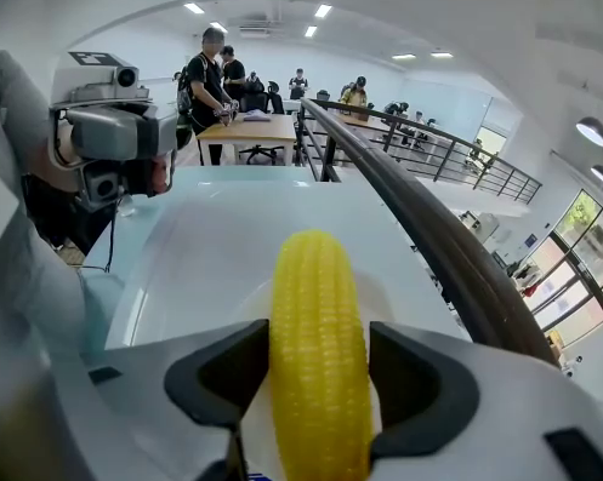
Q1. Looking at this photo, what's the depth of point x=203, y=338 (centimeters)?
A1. About 7.7 centimetres

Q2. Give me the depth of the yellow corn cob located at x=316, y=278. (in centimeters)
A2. About 10.5 centimetres

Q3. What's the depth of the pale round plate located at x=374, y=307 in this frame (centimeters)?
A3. About 14.1 centimetres

